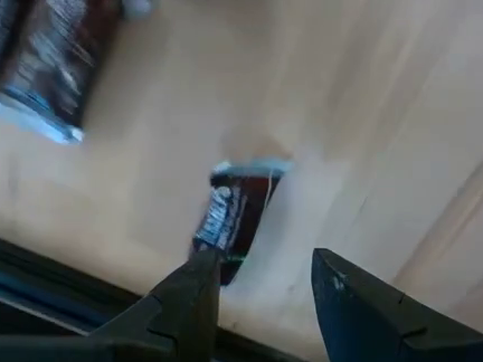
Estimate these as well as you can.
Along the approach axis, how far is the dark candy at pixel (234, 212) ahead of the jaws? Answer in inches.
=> 1.5
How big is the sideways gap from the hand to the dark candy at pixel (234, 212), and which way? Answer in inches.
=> left: 0.4
